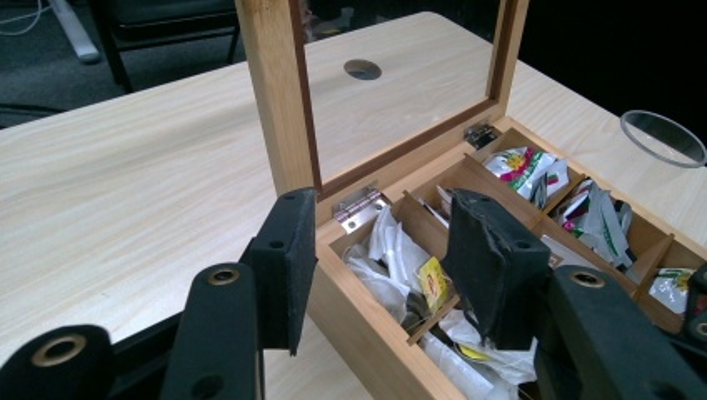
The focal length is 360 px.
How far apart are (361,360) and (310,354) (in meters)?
0.041

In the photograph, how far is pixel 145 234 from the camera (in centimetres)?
27.5

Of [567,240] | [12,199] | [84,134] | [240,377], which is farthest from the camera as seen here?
[84,134]

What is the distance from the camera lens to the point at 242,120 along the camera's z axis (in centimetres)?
37.2

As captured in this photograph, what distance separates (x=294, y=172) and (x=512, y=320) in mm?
132

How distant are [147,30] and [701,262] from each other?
3.590 ft

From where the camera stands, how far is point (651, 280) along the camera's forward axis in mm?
252

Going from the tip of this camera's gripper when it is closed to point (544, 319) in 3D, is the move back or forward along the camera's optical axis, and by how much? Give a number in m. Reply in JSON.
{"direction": "back", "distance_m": 0.042}

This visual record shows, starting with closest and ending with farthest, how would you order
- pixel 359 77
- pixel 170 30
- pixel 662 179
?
pixel 359 77 < pixel 662 179 < pixel 170 30

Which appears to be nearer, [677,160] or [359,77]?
[359,77]

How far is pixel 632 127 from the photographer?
31.9 centimetres

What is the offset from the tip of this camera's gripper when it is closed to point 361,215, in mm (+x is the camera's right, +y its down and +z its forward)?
(-5, 2, 112)

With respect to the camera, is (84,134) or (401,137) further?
(84,134)

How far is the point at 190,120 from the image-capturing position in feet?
1.181

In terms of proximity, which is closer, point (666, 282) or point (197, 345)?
point (197, 345)

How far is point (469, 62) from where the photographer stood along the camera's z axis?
0.264 meters

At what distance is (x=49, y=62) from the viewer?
1325 mm

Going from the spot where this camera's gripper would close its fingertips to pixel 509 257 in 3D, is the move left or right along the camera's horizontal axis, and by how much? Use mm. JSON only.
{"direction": "right", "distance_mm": 23}

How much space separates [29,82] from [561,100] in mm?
1619

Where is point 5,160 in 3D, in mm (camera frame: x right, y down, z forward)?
(-287, -33, 297)

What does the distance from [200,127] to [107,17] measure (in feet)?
2.532

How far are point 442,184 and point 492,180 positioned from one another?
3.7 cm

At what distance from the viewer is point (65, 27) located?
1.402 meters

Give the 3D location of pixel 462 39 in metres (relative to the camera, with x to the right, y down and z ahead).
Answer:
(0.076, -0.112, 0.250)

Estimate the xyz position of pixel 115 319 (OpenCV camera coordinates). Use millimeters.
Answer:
(-154, 77, 233)

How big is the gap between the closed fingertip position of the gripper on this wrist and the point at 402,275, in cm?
9.4

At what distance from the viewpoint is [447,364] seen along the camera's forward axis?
179mm
